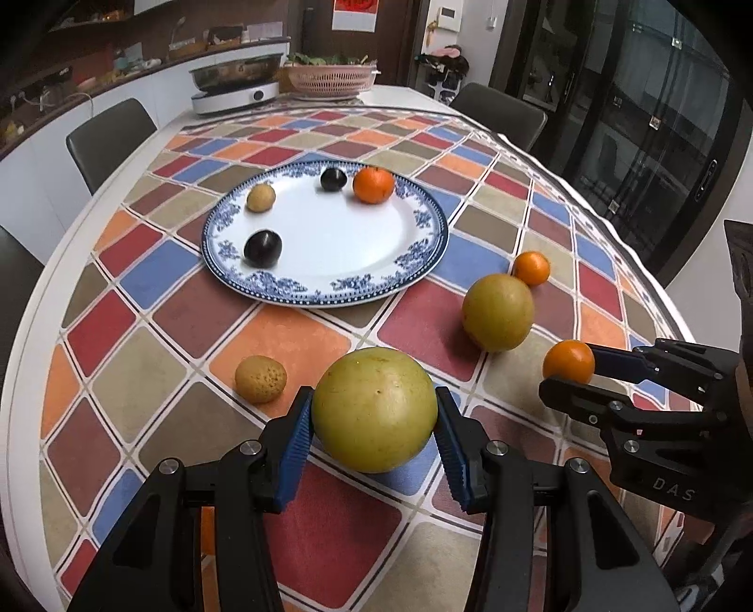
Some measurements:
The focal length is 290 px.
1. If this shot were printed on clear film and looked at from the back, would the small tan fruit located at (260, 377) appear on the left or right of the small orange located at (568, 360)?
right
2. In the camera image, which way should you move to go from the yellow-green fruit located at (375, 400) toward the small orange located at (568, 360), right or left?
right
3. Leaving out the nearer of the yellow-green fruit located at (375, 400) and the small orange located at (568, 360) to the camera, is the small orange located at (568, 360) the one left?
yes
4. Which side should I shove the small tan fruit located at (260, 377) from, left or right, so it slides out of the frame across the closer side edge?
right
5. Would a stick that only spans the distance from the camera to the yellow-green fruit located at (375, 400) be long enough to touch the small tan fruit located at (260, 377) from the camera?
no
